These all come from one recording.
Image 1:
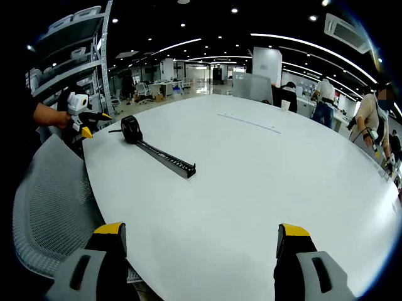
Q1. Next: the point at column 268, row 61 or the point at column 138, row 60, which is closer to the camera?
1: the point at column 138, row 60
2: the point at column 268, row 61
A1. 2

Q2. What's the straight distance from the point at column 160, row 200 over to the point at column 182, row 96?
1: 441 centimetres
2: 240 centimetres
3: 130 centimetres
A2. 1

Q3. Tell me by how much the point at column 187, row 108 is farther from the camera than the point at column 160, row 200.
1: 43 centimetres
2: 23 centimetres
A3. 1

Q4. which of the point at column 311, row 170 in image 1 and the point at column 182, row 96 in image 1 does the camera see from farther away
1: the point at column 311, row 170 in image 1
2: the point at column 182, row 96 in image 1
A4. 2

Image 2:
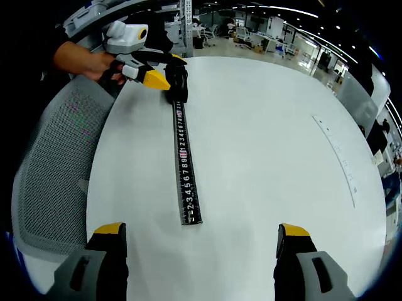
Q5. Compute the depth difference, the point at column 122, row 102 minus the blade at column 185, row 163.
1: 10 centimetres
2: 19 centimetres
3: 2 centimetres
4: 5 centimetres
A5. 1

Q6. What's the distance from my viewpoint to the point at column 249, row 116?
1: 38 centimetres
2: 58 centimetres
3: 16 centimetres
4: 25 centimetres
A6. 4

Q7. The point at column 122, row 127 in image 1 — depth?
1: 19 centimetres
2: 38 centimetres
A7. 2

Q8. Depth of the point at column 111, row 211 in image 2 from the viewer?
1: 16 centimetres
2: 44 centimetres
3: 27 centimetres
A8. 1

